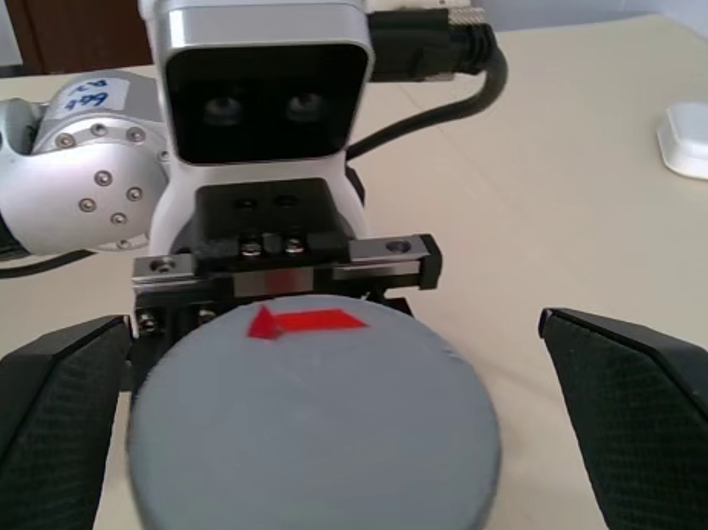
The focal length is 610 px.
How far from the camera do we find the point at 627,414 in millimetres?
82

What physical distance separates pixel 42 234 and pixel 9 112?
0.04m

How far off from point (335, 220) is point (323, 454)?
0.294 feet

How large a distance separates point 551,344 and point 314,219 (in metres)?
0.07

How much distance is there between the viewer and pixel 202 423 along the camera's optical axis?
0.07m

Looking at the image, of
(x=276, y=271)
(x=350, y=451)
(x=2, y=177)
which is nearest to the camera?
(x=350, y=451)

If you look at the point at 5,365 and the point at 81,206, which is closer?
the point at 5,365

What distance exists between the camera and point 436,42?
0.14 m

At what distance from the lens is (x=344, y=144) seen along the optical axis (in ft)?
0.50

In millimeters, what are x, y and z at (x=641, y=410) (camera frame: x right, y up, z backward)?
(36, -18, -79)

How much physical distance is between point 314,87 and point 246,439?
0.08m

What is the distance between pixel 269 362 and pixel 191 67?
0.205 ft

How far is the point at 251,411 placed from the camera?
7.4cm

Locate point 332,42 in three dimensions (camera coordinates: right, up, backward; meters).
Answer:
(-0.004, 0.042, -0.114)

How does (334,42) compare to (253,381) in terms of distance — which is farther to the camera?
(334,42)

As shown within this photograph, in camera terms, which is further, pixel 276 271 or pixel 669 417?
pixel 276 271

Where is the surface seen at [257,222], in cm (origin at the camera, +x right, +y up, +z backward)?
(-2.4, 1.1, -14.8)

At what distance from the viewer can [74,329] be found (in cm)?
8.5

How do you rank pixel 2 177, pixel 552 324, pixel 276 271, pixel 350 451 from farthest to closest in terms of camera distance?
pixel 2 177 → pixel 276 271 → pixel 552 324 → pixel 350 451

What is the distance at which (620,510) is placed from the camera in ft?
0.27

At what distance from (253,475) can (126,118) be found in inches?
6.64

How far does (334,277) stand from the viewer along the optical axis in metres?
0.15

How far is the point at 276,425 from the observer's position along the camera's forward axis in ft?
0.23
